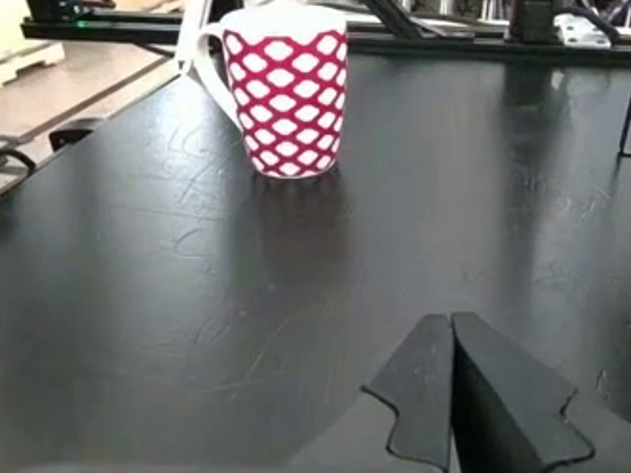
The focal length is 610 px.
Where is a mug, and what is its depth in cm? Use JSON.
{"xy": [280, 97], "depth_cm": 40.9}
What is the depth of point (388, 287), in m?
0.343
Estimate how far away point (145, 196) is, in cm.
43.2
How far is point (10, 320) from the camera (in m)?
0.315
